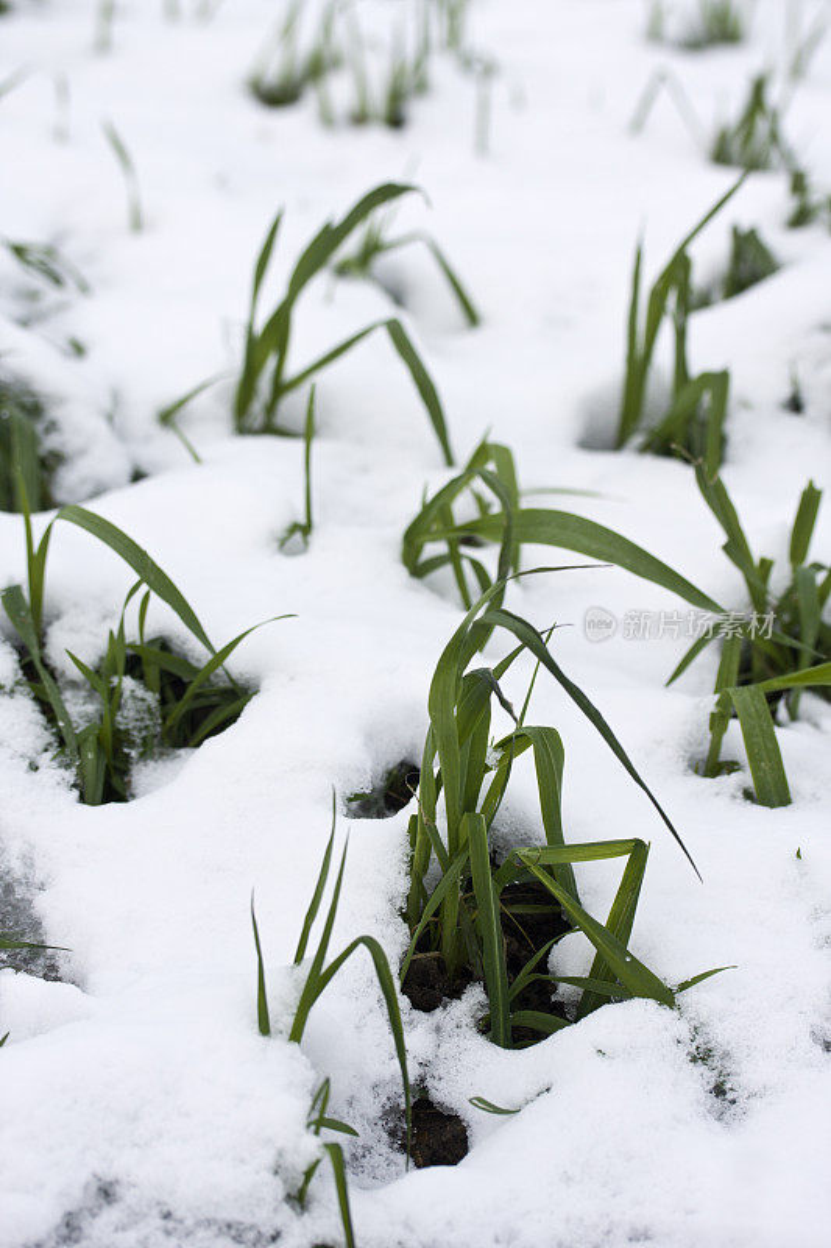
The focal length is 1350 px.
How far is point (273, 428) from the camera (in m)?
0.713
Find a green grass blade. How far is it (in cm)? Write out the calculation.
Location: (587, 545)
Edge pixels: (471, 520), (721, 607)
Apparent size = √((721 - 471)² + (607 - 520)²) = 265 px
True size ≈ 10.6 cm
Distance = focal length · true size / apparent size = 1350 · 10.6 / 265 = 54.0 cm
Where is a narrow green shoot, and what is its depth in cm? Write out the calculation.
Location: (278, 329)
Edge pixels: (272, 432), (384, 183)
Apparent size = √((384 - 272)² + (432 - 183)²) = 273 px
True size ≈ 13.6 cm
Distance = focal length · true size / apparent size = 1350 · 13.6 / 273 = 67.3 cm
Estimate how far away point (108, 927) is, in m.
0.477
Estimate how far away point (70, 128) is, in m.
0.910
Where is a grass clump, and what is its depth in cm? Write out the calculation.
Location: (530, 872)
Edge pixels: (474, 604), (546, 1035)
Apparent size = √((546 - 474)² + (1035 - 604)²) = 437 px
True size ≈ 15.2 cm
Distance = focal length · true size / apparent size = 1350 · 15.2 / 437 = 47.0 cm
